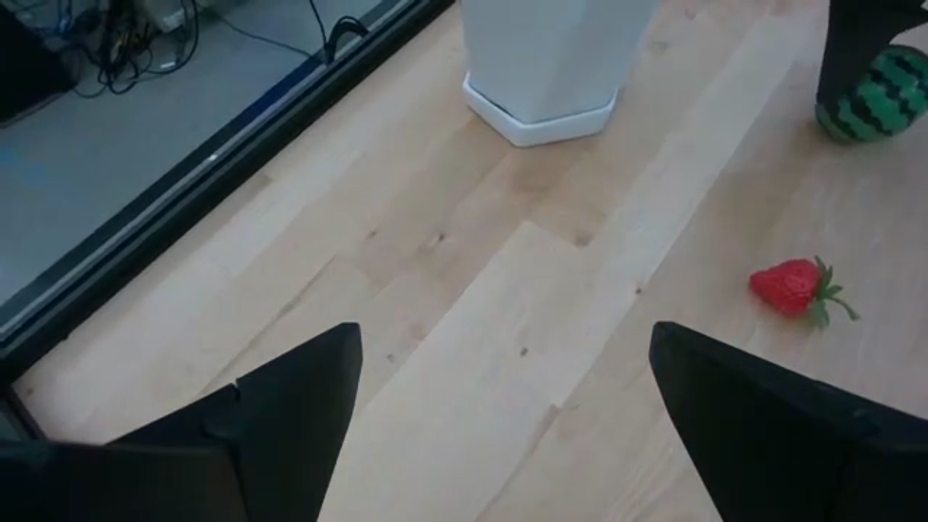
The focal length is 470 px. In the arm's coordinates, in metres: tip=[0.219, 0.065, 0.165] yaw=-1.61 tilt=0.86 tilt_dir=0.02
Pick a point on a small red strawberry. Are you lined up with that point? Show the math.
Small red strawberry: pixel (790, 284)
Where the gripper would land if lowered vertically: (506, 454)
Gap right in the image ~ 0.171 m
Gap up in the image ~ 0.089 m
Image right, in the arm's axes = (cos(yaw), sin(yaw)) = (cos(-1.61), sin(-1.61)) = (-0.039, -0.999)
Image up, in the arm's axes = (-sin(yaw), cos(yaw)) = (0.999, -0.039)
Move = gap right * image right + gap up * image up = 0.171 * (-0.039, -0.999) + 0.089 * (0.999, -0.039) = (0.082, -0.174) m
Goal = tip + move = (0.219, 0.065) + (0.082, -0.174) = (0.301, -0.109) m
Length of the move = sqrt(0.082**2 + (-0.174)**2) = 0.192 m
Lined up (within 0.02 m)? 0.192 >= 0.02, so no
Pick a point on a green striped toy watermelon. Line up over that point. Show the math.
Green striped toy watermelon: pixel (885, 103)
Where the gripper would land if lowered vertically: (506, 454)
Gap right in the image ~ 0.256 m
Gap up in the image ~ 0.207 m
Image right, in the arm's axes = (cos(yaw), sin(yaw)) = (cos(-1.61), sin(-1.61)) = (-0.039, -0.999)
Image up, in the arm's axes = (-sin(yaw), cos(yaw)) = (0.999, -0.039)
Move = gap right * image right + gap up * image up = 0.256 * (-0.039, -0.999) + 0.207 * (0.999, -0.039) = (0.197, -0.264) m
Goal = tip + move = (0.219, 0.065) + (0.197, -0.264) = (0.416, -0.199) m
Length of the move = sqrt(0.197**2 + (-0.264)**2) = 0.329 m
Lined up before moving (within 0.02 m)? 0.329 >= 0.02, so no
